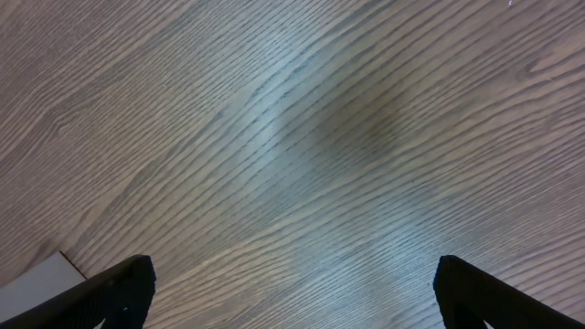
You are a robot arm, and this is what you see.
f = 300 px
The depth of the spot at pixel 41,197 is 32.7 centimeters.
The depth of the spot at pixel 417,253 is 30.1 centimeters.
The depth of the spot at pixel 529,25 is 23.9 centimeters.
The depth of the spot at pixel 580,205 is 27.3 centimeters.
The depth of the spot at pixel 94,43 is 27.7 centimeters.
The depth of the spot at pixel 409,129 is 27.0 centimeters.
